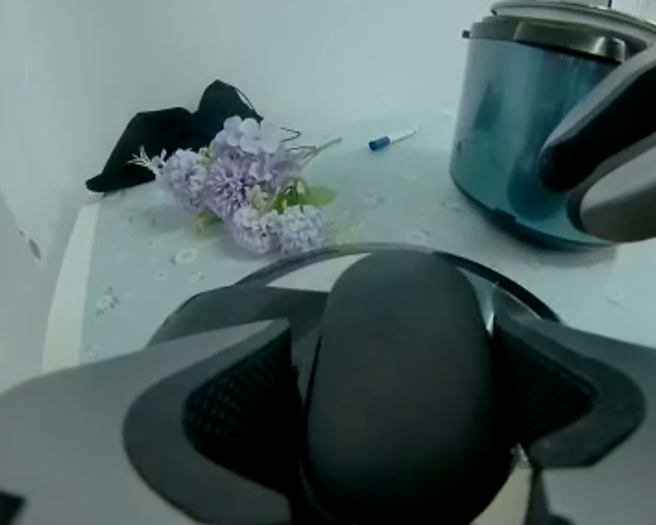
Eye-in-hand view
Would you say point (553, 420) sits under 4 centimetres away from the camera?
no
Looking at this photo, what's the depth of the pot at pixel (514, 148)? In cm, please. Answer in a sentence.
The depth of the pot at pixel (514, 148) is 17.8 centimetres.
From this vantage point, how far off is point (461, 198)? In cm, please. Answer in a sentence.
The distance from the camera to point (461, 198) is 29.7 centimetres.
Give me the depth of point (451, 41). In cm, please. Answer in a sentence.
The depth of point (451, 41) is 57.8 centimetres.
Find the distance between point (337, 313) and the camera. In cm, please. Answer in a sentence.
The camera's distance to point (337, 313) comes out to 10.3 centimetres.
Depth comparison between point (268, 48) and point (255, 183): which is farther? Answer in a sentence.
For point (268, 48) versus point (255, 183), the deeper object is point (268, 48).
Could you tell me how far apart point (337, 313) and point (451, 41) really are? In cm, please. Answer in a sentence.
From point (337, 313) to point (451, 41) it is 87.0 centimetres.
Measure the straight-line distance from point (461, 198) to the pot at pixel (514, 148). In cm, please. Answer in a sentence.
The direct distance between point (461, 198) and the pot at pixel (514, 148) works out to 12.1 centimetres.
